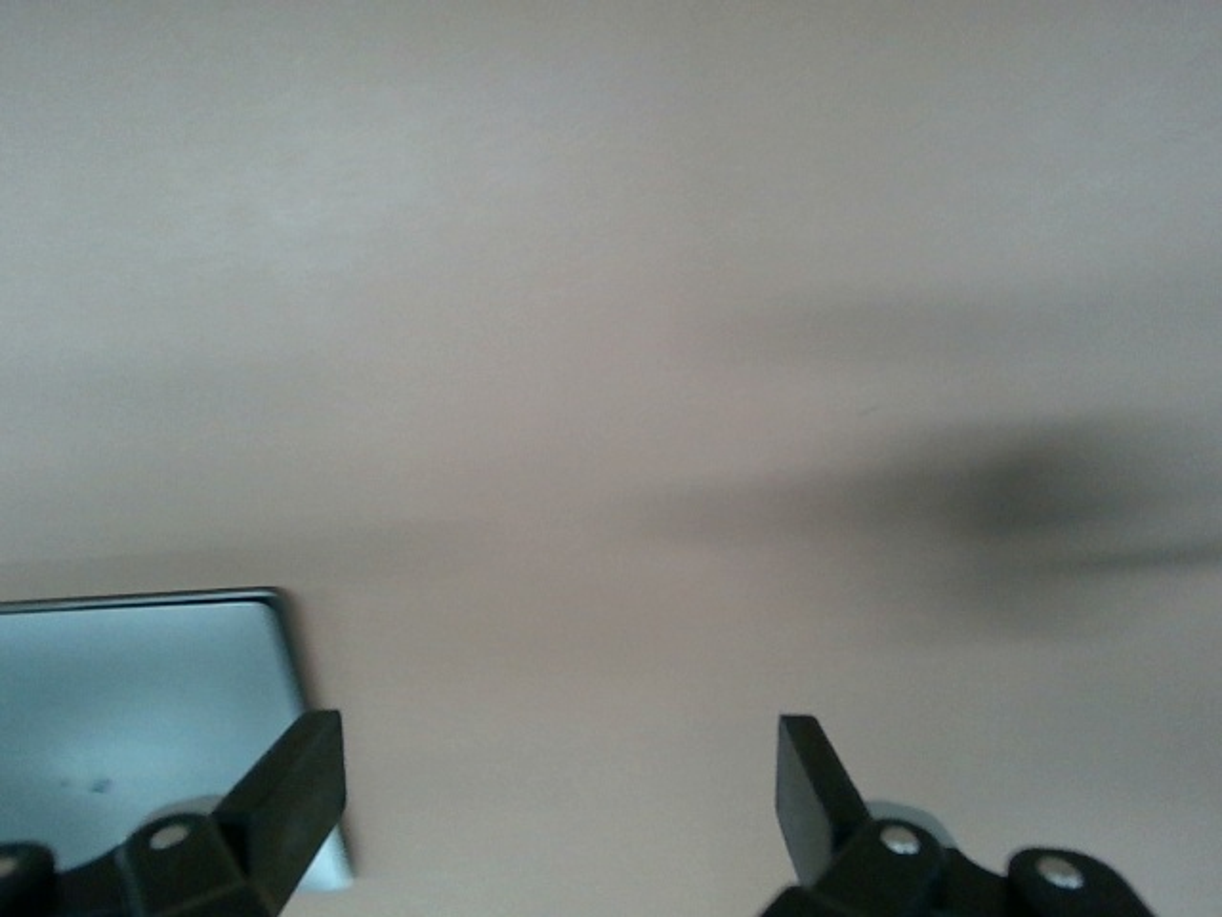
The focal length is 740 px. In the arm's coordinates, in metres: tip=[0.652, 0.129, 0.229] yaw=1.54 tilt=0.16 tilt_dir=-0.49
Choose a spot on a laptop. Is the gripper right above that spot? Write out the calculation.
Laptop: pixel (134, 700)
Going straight down, the gripper lands at: (622, 461)
Gap right in the image ≈ -0.293 m
Gap up in the image ≈ -0.147 m
Image right, in the arm's axes = (cos(yaw), sin(yaw)) = (cos(1.54), sin(1.54)) = (0.031, 1.000)
Image up, in the arm's axes = (-sin(yaw), cos(yaw)) = (-1.000, 0.031)
Move = gap right · image right + gap up · image up = -0.293 · (0.031, 1.000) + (-0.147) · (-1.000, 0.031) = (0.138, -0.298) m
New position = tip + move = (0.652, 0.129) + (0.138, -0.298) = (0.790, -0.169) m
Distance to move = √(0.138² + (-0.298)²) = 0.328 m
Lined up (within 0.02 m)? 0.328 ≥ 0.02, so no
